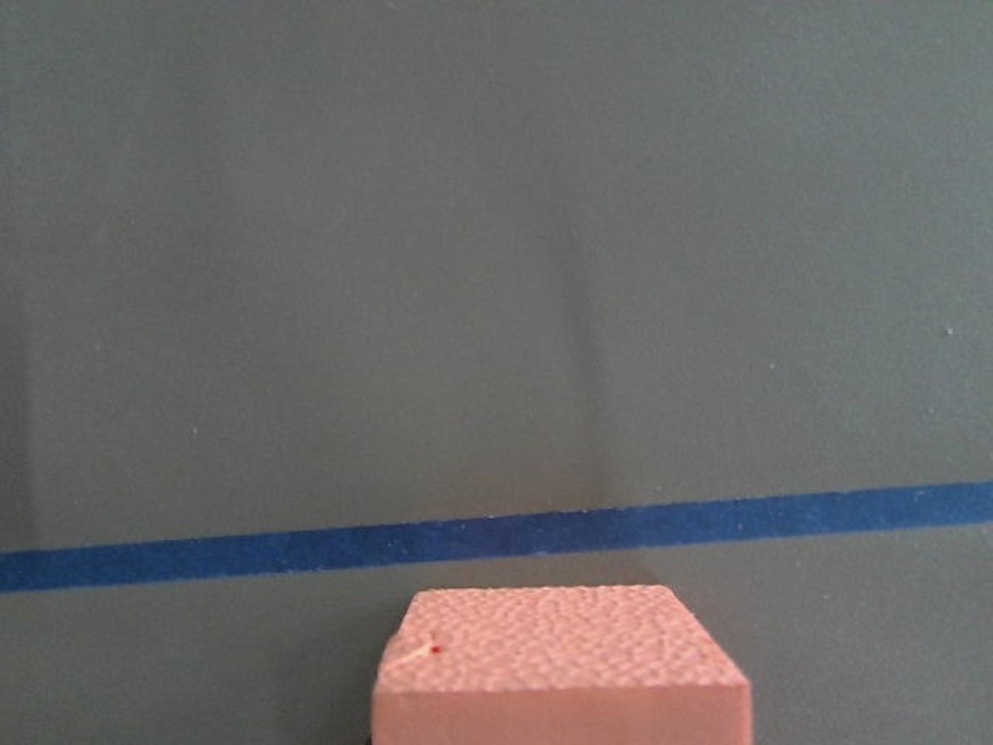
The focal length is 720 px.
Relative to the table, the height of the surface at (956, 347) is 0 millimetres.
